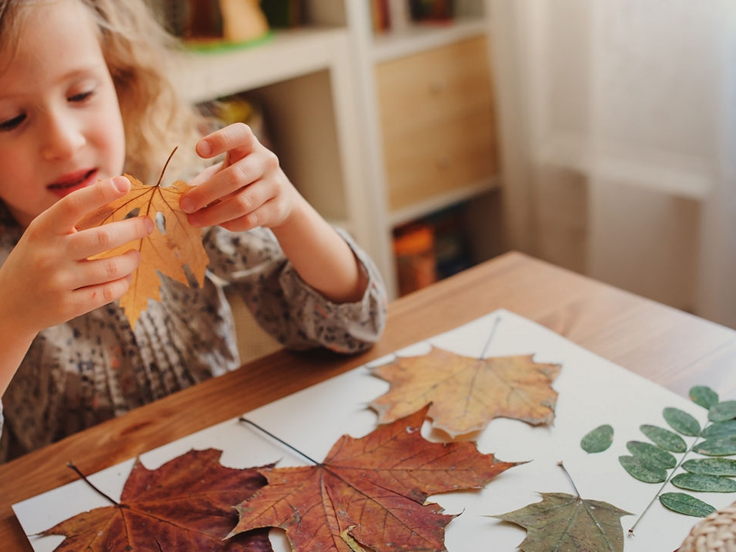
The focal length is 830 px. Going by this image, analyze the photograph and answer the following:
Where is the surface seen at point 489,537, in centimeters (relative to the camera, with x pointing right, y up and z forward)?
(8, -18, 57)

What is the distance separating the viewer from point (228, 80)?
5.16ft

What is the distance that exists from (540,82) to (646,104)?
0.31m

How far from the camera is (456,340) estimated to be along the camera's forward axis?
84 centimetres

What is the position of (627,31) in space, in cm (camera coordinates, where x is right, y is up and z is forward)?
(53, 50, 172)

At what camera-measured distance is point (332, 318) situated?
83 centimetres

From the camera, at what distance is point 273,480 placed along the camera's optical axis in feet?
2.13

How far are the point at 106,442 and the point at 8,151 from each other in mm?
305

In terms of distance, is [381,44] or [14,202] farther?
[381,44]

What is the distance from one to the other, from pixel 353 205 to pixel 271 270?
94 centimetres

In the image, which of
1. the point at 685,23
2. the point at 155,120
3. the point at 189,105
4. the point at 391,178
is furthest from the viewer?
the point at 391,178

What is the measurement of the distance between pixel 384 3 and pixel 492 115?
0.38 meters

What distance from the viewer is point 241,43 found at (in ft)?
5.44

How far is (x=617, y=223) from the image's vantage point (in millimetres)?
1912

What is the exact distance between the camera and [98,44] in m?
0.90

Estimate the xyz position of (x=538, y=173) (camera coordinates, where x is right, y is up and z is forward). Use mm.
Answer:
(419, 252, 2061)

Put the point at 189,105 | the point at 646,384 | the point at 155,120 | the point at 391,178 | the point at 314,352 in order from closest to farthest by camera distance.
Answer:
the point at 646,384
the point at 314,352
the point at 155,120
the point at 189,105
the point at 391,178

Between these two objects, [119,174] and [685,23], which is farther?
[685,23]

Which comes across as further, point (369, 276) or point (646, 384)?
point (369, 276)

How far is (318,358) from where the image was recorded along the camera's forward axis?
85 cm

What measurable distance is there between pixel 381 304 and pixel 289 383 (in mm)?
130

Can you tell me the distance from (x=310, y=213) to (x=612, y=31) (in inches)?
46.1

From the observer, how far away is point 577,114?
6.30ft
